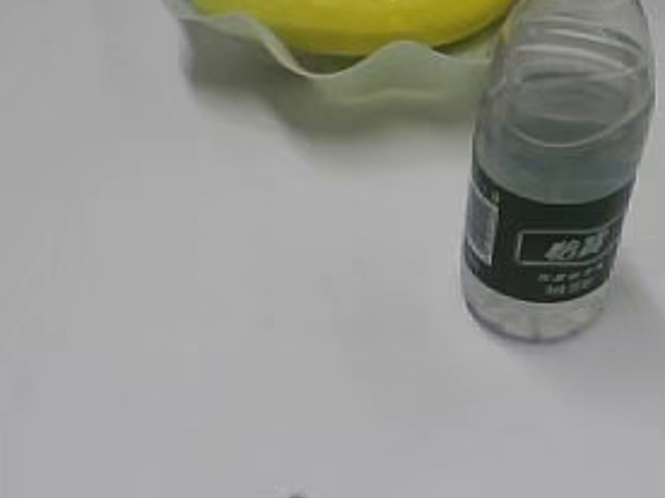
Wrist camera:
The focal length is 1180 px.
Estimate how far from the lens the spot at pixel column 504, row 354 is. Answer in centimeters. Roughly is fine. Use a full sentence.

The distance between the lens and the spot at pixel column 504, row 354 is 44 cm.

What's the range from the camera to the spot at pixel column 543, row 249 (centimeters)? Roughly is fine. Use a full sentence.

From where the picture was taken, the spot at pixel column 543, row 249 is about 40 cm away.

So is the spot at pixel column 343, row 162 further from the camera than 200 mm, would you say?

Yes

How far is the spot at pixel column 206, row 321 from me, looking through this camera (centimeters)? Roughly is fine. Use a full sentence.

From the viewpoint of this photo, the spot at pixel column 206, row 321 is 46 cm away.

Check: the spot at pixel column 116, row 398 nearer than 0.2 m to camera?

No

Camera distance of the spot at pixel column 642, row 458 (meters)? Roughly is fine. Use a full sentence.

The spot at pixel column 642, row 458 lies at roughly 0.41 m from the camera.

